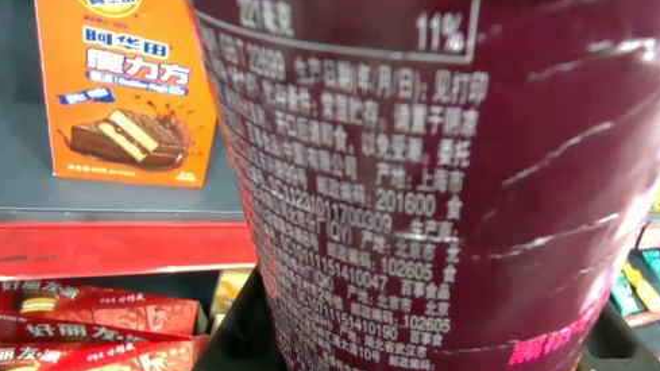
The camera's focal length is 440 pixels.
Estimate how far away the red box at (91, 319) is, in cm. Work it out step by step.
Actual size: about 6.4 cm
Edges: (91, 286), (91, 340)
Size in the image = 340 - 286 = 54 px
Depth = focal length * actual size / size in the image = 440 * 6.4 / 54 = 52.1 cm
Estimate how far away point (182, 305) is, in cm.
55.6
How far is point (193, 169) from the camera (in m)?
0.35
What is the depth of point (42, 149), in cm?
32.3
